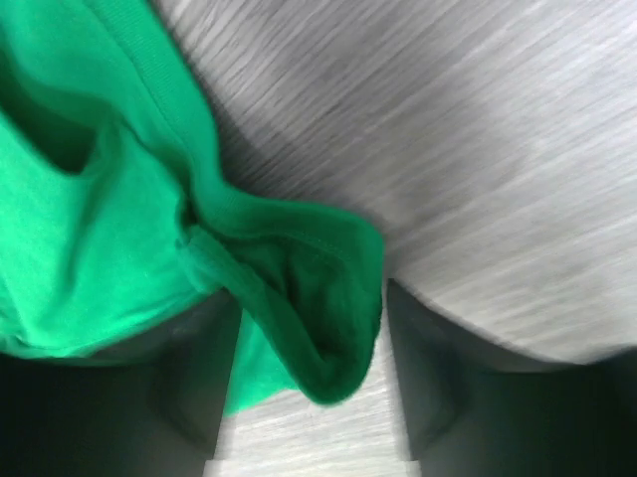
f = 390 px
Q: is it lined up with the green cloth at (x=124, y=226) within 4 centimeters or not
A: no
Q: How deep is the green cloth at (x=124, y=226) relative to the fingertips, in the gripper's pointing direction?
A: 2.3 centimeters
